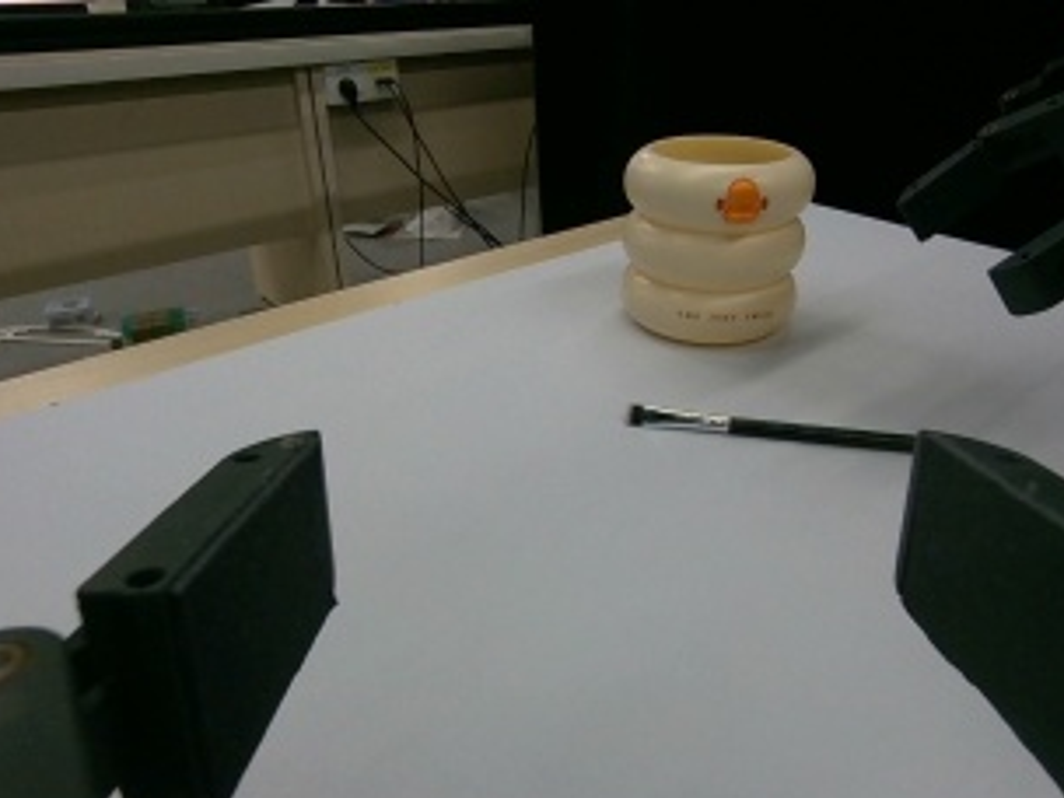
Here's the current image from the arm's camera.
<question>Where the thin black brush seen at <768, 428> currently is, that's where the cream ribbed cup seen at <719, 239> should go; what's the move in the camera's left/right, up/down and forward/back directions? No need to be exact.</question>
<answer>right by 1 cm / down by 10 cm / back by 4 cm</answer>
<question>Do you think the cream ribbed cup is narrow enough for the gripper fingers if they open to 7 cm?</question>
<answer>no</answer>
